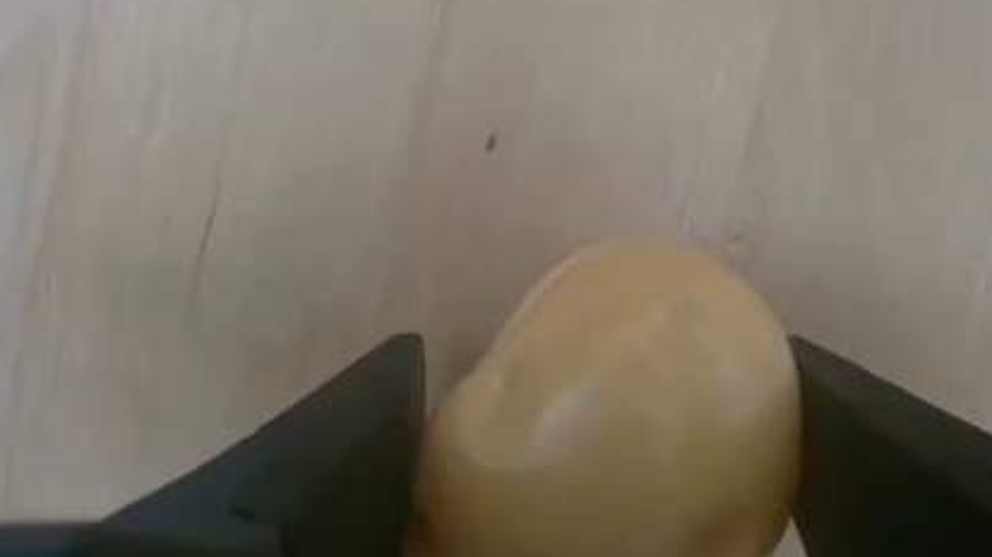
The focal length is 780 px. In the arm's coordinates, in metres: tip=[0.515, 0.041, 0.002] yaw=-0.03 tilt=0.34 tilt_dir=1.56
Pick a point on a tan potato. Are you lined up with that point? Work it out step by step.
Tan potato: pixel (611, 466)
Where the gripper would land: (596, 391)
Gap right in the image ~ -0.001 m
Gap up in the image ~ -0.003 m
Image right, in the arm's axes = (cos(yaw), sin(yaw)) = (cos(-0.03), sin(-0.03)) = (1.000, -0.030)
Image up, in the arm's axes = (-sin(yaw), cos(yaw)) = (0.030, 1.000)
Move = gap right * image right + gap up * image up = -0.001 * (1.000, -0.030) + (-0.003) * (0.030, 1.000) = (-0.001, -0.003) m
Goal = tip + move = (0.515, 0.041) + (-0.001, -0.003) = (0.514, 0.038) m
Length of the move = sqrt((-0.001)**2 + (-0.003)**2) = 0.003 m
Lined up (within 0.02 m)? 0.003 < 0.02, so yes
